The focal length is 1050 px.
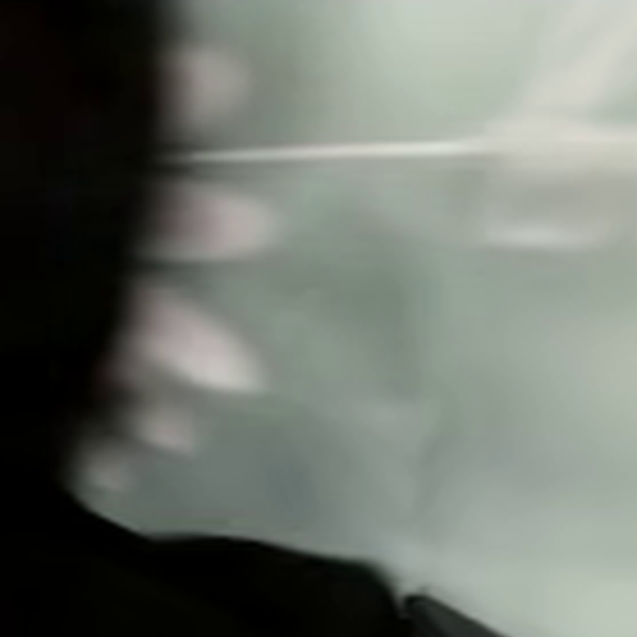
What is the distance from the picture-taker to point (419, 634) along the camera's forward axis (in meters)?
0.180

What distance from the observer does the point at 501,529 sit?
17.3cm

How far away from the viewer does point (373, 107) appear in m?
0.152

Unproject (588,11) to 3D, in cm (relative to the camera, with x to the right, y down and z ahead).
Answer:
(3.2, -3.7, 13.7)

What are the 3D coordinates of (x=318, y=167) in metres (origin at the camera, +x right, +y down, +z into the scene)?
(0.000, -0.022, 0.160)

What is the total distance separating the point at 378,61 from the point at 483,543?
79mm

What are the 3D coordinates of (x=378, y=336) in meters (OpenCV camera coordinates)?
(0.009, 0.003, 0.168)

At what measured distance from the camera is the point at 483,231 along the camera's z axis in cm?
15.4

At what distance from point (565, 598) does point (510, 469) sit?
0.025 metres

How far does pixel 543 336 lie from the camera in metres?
0.156

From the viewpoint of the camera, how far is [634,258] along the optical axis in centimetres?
14.7

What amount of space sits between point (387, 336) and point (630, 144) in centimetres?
4.6

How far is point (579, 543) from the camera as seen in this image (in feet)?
0.552

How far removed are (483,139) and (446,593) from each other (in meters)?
0.080

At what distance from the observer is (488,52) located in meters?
0.143

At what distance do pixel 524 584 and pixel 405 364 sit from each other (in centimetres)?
4.3

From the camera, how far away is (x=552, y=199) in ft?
0.485
